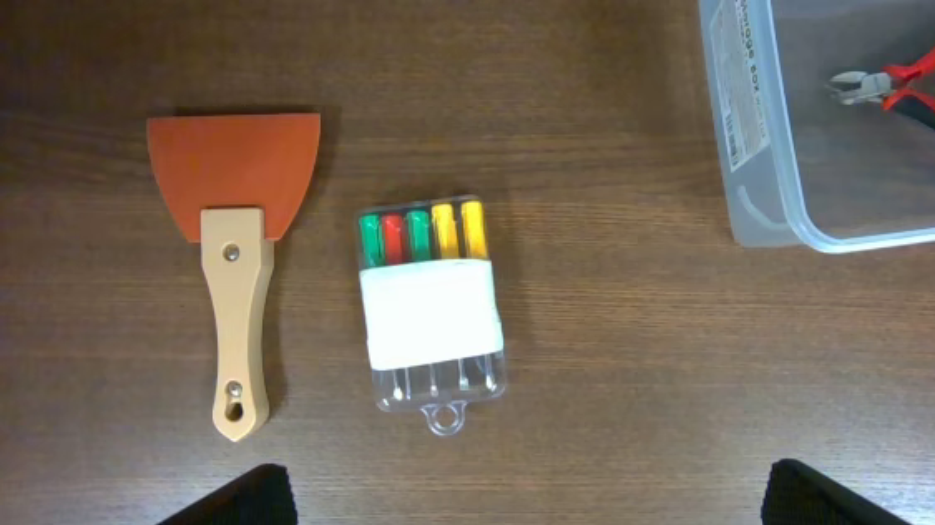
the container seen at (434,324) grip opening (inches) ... 2.7
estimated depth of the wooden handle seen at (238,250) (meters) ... 0.297
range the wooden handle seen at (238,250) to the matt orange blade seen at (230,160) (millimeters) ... 51
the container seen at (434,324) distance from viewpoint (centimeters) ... 28.2
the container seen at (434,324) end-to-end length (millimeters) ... 131
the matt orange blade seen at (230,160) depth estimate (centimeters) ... 29.9
